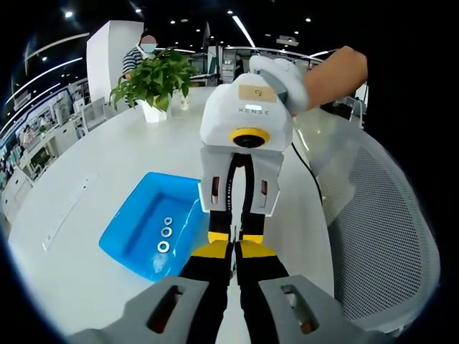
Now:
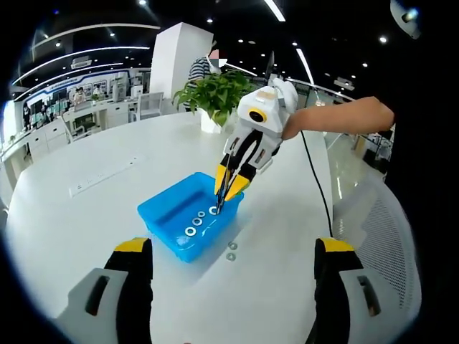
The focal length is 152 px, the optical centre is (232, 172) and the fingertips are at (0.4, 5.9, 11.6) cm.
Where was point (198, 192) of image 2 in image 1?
[157, 195]
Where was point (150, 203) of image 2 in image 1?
[109, 232]
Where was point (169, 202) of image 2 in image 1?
[129, 221]
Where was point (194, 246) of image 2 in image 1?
[173, 267]
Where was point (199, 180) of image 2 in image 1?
[153, 182]
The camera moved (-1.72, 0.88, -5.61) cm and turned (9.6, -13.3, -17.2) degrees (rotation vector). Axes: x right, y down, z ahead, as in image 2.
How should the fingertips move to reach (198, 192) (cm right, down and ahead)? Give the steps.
Match in image 1: (157, 195)
Lens distortion: too large to triangulate
Depth ≈ 34.0 cm
Right of the camera ≈ -7.8 cm
Down from the camera ≈ 4.6 cm
Offset = (right, down, depth) − fingertips = (-7.8, 4.6, 34.0) − (0.4, 5.9, 11.6) = (-8.2, -1.3, 22.4) cm
If I closed now, would that point be between the fingertips? no
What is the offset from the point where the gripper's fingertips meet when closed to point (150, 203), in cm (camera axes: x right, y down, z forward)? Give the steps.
Match in image 1: (109, 232)
Lens distortion: large, but it mostly cancels out here
With the camera's turn undone = (109, 232) rotated by (-9.6, 13.3, 17.2) degrees = (140, 220)
Parallax in y = 220 − 203 = 17 px
Pixels from centre = 220 − 172 = 48 px
Depth = (focal length × move down − pixels from centre × move ahead) ÷ parallax = (152 × 0.88 − 48 × (-5.61)) ÷ 17 = (133.76 − (-269.28)) ÷ 17 = 403.04 ÷ 17 = 23.7 cm
Right of the camera ≈ -14.5 cm
Down from the camera ≈ 5.6 cm
Offset = (right, down, depth) − fingertips = (-14.5, 5.6, 23.7) − (0.4, 5.9, 11.6) = (-14.9, -0.3, 12.1) cm
If I closed now, would that point be between the fingertips? no
